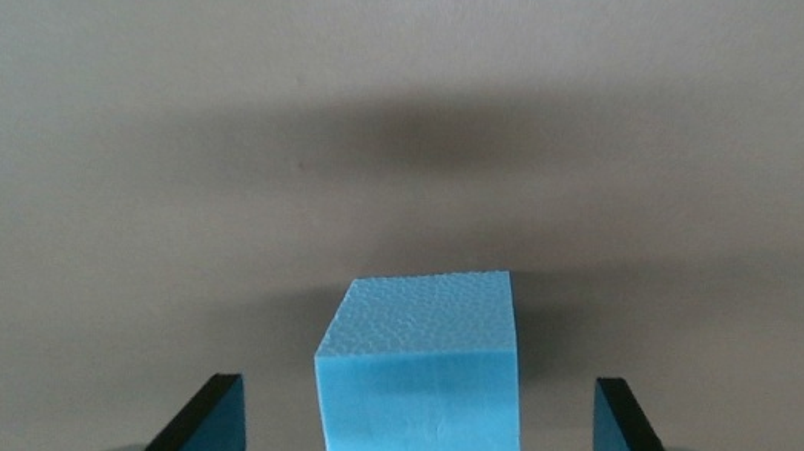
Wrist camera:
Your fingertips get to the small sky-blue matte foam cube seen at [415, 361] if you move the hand 0.0 in left, 0.5 in up and 0.3 in back.
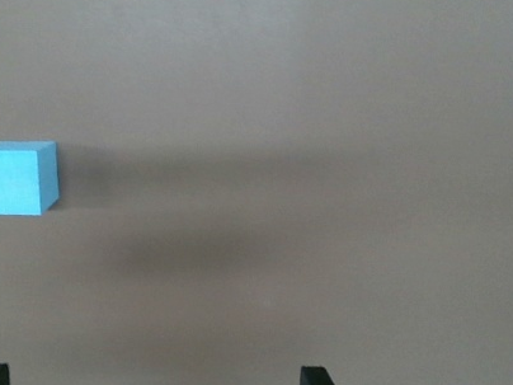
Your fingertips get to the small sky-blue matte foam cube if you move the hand 5.9 in left, 2.1 in up and 11.6 in forward.
